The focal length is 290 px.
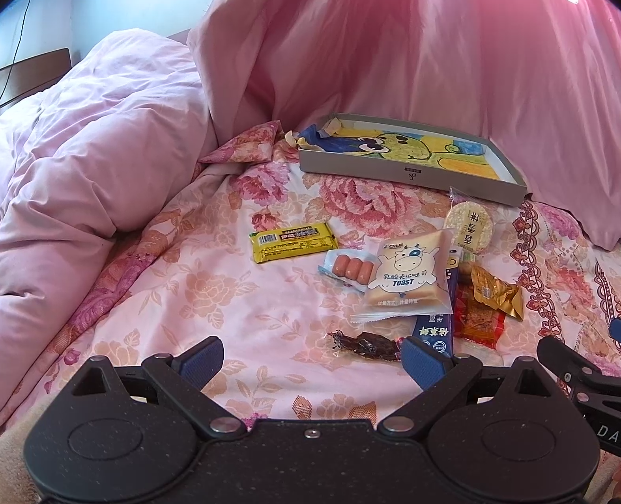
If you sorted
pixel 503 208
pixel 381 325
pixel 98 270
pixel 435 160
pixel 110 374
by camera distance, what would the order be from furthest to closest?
pixel 435 160 > pixel 503 208 > pixel 98 270 > pixel 381 325 > pixel 110 374

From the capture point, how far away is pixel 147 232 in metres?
0.37

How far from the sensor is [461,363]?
0.09 m

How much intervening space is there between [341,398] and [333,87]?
63.9 centimetres

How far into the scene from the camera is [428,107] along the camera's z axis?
0.53 metres

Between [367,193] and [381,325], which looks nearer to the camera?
[381,325]

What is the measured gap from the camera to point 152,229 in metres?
0.38

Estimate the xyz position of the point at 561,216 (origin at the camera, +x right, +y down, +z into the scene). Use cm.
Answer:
(41.7, -6.6, 35.7)

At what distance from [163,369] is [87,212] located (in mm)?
307

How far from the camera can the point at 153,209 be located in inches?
15.62

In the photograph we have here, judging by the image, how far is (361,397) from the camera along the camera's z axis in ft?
0.70

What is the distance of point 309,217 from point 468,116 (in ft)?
1.36

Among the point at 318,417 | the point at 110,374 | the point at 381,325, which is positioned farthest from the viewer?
the point at 381,325

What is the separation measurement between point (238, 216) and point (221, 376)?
0.871ft

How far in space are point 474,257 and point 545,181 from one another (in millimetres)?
365

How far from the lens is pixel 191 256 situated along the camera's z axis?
355 millimetres

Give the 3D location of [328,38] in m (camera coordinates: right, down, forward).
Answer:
(0.034, -0.434, 0.483)

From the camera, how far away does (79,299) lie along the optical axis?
279 millimetres

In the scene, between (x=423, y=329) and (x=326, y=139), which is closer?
(x=423, y=329)

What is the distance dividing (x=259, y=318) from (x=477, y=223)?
12.19 inches

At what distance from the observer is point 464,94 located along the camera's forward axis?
48.2 centimetres

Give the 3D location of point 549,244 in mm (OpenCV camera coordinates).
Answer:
(380, -18, 356)
